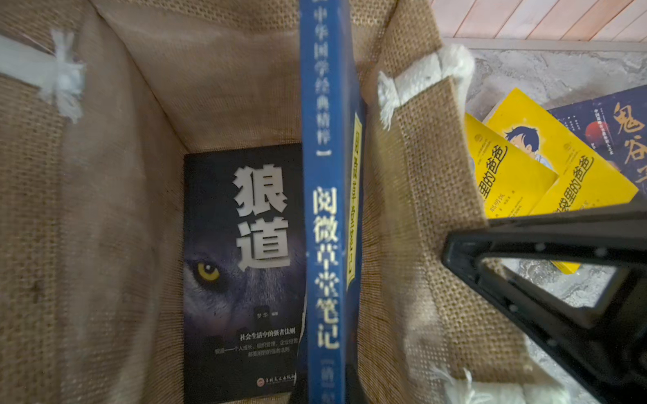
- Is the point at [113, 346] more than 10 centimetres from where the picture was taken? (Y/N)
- Y.
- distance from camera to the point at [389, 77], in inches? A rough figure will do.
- 5 inches.
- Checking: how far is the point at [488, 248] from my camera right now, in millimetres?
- Maybe 100 millimetres.
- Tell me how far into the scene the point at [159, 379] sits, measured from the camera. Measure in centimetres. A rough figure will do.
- About 18 centimetres.
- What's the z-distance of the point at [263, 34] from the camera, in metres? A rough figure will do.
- Roughly 0.15 metres.
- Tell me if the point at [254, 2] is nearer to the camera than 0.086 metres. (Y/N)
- N.
